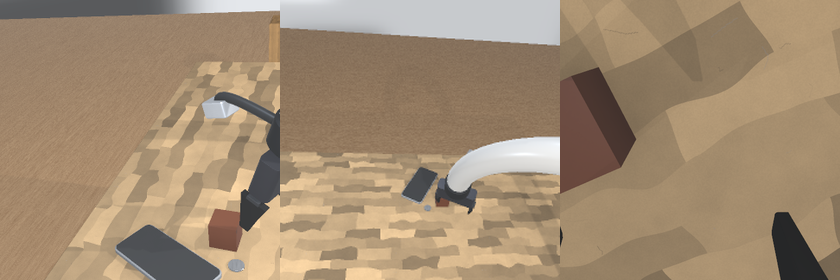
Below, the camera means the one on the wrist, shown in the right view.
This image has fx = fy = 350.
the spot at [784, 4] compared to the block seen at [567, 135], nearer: The block seen at [567, 135].
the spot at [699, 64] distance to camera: 6.5 inches.
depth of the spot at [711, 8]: 6.2 inches.
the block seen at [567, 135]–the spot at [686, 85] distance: 2.4 inches.
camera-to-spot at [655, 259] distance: 7.7 inches.
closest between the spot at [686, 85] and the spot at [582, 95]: The spot at [582, 95].
